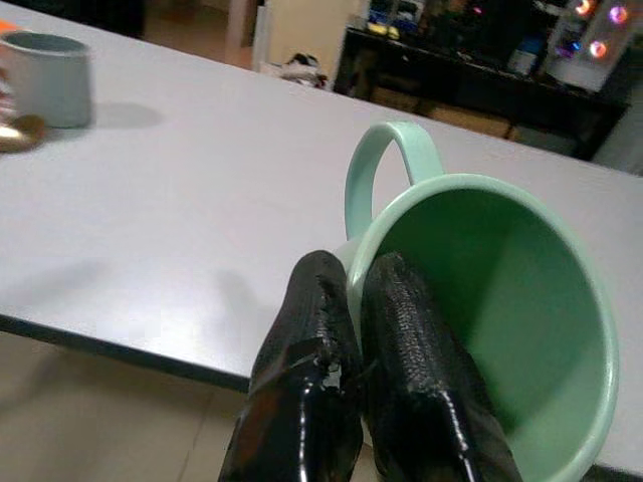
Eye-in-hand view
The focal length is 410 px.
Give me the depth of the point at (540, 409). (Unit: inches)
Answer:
approximately 4.2 in
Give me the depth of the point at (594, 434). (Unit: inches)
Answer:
approximately 3.6 in
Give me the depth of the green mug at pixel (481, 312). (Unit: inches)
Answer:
approximately 5.3 in
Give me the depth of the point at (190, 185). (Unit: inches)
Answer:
approximately 15.4 in
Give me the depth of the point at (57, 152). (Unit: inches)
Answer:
approximately 15.3 in
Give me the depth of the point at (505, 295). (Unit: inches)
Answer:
approximately 4.9 in
